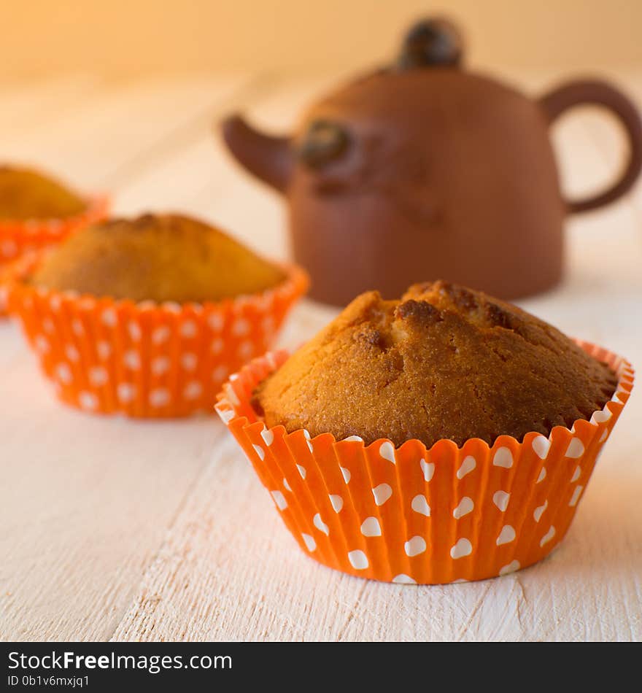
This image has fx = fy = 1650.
Which is the far one, the muffin near x=427, y=433 or pixel x=324, y=168? The farther one is pixel x=324, y=168.
Which is farther from the spot the photo was taken from, the teapot spout near x=259, y=152 or pixel x=406, y=411? The teapot spout near x=259, y=152 is more distant.
880 millimetres — is pixel x=457, y=192 closer than that to the camera? (yes/no) yes
What's the distance to pixel x=433, y=336 from the camera position (millimeters)? I'd estimate 284 millimetres.
how far the teapot spout near x=259, y=152 from the muffin near x=427, y=433
In millimeters, please. I get 187 millimetres.
